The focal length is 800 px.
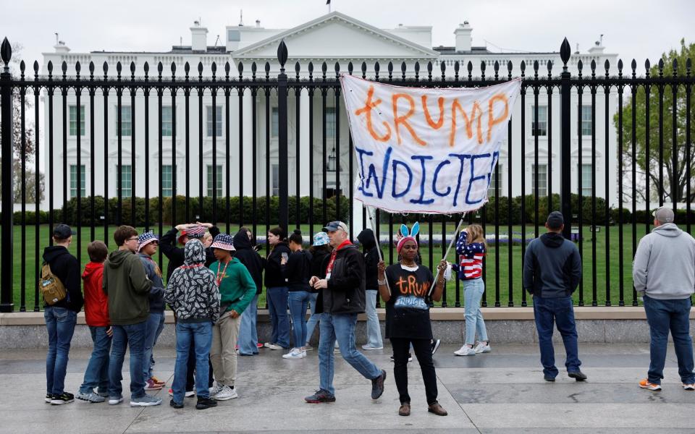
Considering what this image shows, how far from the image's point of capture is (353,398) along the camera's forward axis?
7695 mm

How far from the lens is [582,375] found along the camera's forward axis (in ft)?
27.0

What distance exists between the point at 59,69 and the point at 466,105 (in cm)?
3797

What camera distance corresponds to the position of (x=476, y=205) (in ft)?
27.5

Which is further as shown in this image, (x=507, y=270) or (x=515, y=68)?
(x=515, y=68)

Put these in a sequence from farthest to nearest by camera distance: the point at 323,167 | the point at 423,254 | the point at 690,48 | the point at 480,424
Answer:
the point at 690,48, the point at 423,254, the point at 323,167, the point at 480,424

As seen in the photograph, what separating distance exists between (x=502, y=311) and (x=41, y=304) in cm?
756

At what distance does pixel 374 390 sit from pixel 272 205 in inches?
802

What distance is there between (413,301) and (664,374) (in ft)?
11.3

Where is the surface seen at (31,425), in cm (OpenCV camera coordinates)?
(-268, 177, 677)

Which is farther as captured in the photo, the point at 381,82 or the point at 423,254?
the point at 423,254

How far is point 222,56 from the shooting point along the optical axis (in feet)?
143

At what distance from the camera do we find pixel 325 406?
24.2 feet

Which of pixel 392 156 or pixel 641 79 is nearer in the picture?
pixel 392 156

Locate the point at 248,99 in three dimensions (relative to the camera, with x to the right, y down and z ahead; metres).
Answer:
(-5.40, -6.43, 43.59)

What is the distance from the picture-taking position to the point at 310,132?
33.4ft

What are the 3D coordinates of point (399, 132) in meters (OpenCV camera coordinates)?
(0.58, -0.96, 8.98)

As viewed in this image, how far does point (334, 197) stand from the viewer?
27375 mm

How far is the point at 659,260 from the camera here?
307 inches

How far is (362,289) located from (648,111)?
4.95 metres

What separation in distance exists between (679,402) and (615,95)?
4976 cm

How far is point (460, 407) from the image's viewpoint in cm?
728

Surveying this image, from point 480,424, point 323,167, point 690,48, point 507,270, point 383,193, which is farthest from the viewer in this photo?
point 690,48
